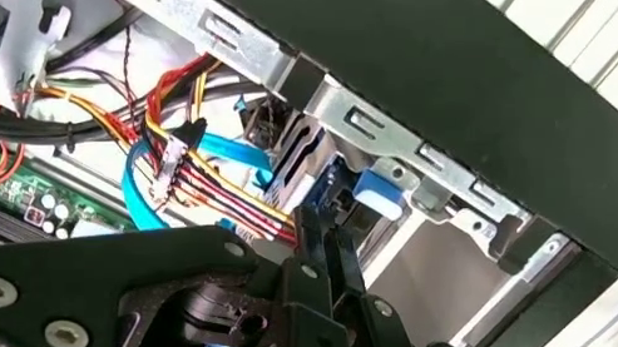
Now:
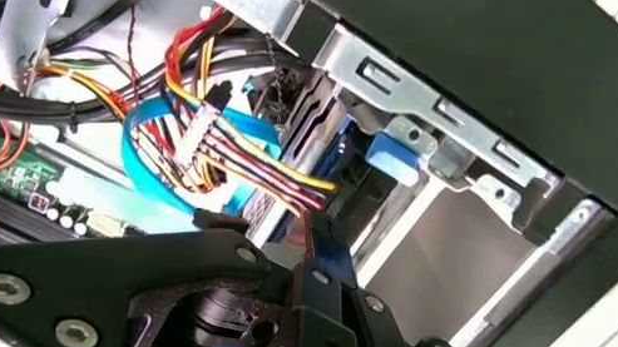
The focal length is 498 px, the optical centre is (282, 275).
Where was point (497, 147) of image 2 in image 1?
[474, 186]
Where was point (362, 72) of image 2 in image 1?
[350, 119]
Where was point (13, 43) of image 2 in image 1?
[12, 66]
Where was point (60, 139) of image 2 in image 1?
[56, 153]
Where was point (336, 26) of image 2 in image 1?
[325, 78]
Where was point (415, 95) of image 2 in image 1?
[399, 141]
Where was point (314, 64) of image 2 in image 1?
[304, 111]
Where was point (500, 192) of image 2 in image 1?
[478, 224]
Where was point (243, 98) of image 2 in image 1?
[235, 117]
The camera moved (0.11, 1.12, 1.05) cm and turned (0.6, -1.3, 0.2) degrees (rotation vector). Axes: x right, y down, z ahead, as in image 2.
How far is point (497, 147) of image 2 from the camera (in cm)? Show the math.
In image 1: (474, 186)
Lens distortion: small
Corrected for the turn = (474, 186) rotated by (-0.6, 1.3, -0.2) degrees = (486, 190)
Disparity in y = 190 − 147 = 43 px
Pixels from centre = 190 − 275 = -85 px
Depth = (focal length × move down − pixels from centre × move ahead) / disparity = (498 × 1.12 − (-85) × 1.05) / 43 = (557.76 − (-89.25)) / 43 = 647.01 / 43 = 15.0 cm
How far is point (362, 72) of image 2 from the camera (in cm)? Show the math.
In image 1: (350, 119)
Lens distortion: small
Corrected for the turn = (350, 119) rotated by (-0.6, 1.3, -0.2) degrees = (361, 124)
Disparity in y = 124 − 72 = 52 px
Pixels from centre = 124 − 275 = -151 px
Depth = (focal length × move down − pixels from centre × move ahead) / disparity = (498 × 1.12 − (-151) × 1.05) / 52 = (557.76 − (-158.55)) / 52 = 716.31 / 52 = 13.8 cm
